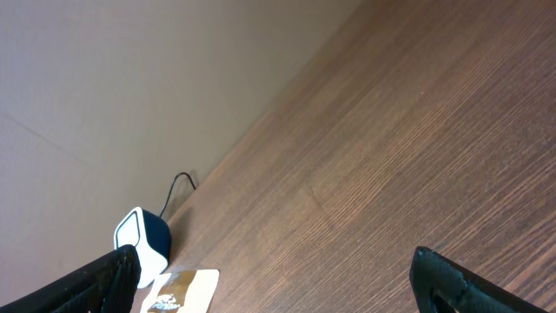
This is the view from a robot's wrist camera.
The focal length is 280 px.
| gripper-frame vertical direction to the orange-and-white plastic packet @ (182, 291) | down |
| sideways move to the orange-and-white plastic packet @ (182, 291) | 140 mm to the left |
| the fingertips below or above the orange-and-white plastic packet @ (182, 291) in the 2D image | above |
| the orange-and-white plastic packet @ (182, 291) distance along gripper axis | 223 mm |
